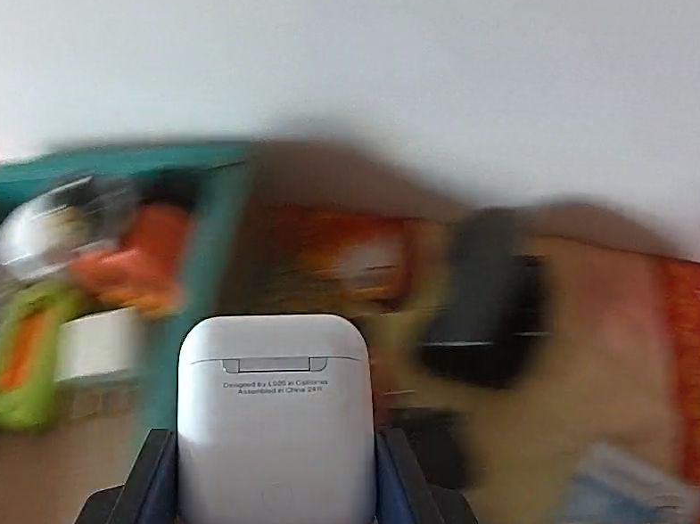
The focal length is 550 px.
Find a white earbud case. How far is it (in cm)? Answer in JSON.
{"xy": [269, 434], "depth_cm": 10.7}
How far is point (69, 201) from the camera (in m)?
0.199
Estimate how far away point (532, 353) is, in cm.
20.8
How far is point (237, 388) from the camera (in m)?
0.111
